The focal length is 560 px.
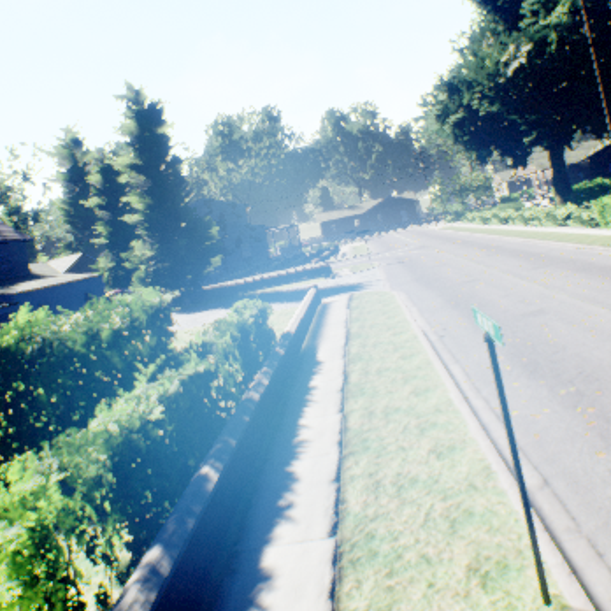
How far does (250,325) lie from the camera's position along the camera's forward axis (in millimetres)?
13157

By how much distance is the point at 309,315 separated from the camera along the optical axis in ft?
68.6

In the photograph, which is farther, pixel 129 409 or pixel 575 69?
pixel 575 69

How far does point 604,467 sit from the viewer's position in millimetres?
7065

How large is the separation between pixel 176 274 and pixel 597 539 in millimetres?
35264

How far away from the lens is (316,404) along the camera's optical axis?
11.4 meters

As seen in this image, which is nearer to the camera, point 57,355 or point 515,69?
point 57,355

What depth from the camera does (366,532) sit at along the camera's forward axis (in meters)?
6.58

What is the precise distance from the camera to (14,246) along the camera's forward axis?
36.9 meters

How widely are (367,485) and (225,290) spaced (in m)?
34.0

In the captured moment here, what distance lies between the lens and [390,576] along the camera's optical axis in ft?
18.9

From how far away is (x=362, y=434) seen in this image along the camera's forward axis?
30.7 ft

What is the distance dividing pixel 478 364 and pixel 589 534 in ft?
20.6

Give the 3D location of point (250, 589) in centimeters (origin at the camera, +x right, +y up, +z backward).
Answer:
(-56, -276, -606)

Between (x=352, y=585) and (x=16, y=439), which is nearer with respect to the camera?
(x=352, y=585)

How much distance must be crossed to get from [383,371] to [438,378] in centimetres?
156

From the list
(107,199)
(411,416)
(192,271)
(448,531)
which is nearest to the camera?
(448,531)

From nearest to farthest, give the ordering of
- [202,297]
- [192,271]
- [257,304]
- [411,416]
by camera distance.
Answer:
[411,416], [257,304], [192,271], [202,297]

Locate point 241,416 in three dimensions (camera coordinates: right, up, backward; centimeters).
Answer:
(-101, -167, -912)

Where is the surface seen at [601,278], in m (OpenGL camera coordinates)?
(9.36, 0.97, -18.12)

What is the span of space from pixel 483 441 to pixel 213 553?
389 centimetres

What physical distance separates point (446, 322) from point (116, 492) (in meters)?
12.3

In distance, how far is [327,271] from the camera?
37.4 metres
